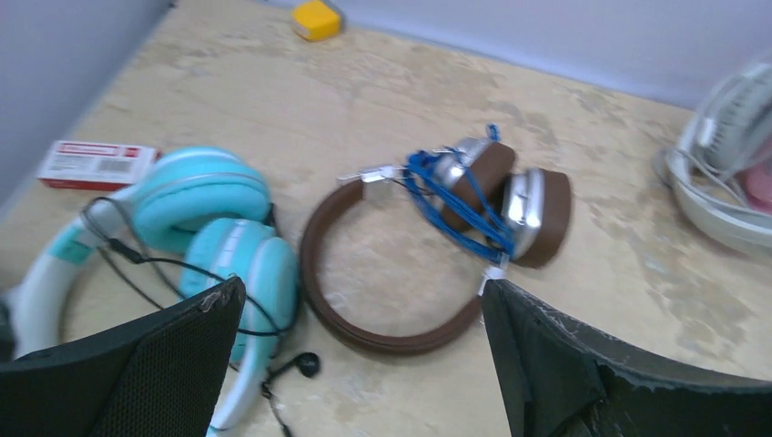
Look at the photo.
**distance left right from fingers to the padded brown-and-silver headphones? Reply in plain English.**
Something like 0.108 m right.

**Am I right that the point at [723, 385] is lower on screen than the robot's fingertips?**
Yes.

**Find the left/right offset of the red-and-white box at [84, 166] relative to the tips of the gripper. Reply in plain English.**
Estimate: 0.235 m left.

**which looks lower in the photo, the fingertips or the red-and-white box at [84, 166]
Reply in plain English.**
In the photo, the fingertips appear lower than the red-and-white box at [84, 166].

